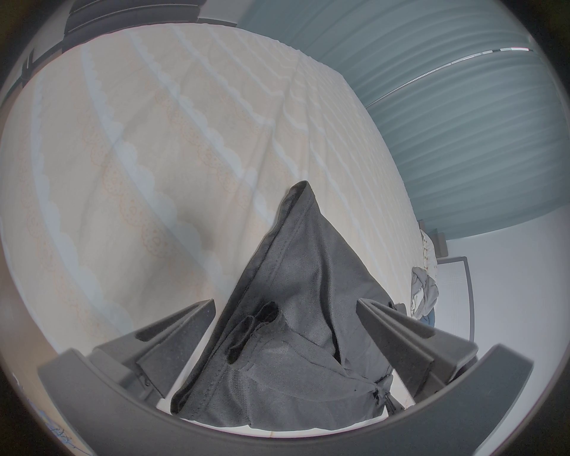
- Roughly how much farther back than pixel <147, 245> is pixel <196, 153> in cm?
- 3.4 centimetres
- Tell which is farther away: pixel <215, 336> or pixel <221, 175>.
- Pixel <221, 175>
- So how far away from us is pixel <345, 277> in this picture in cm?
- 19.7 centimetres
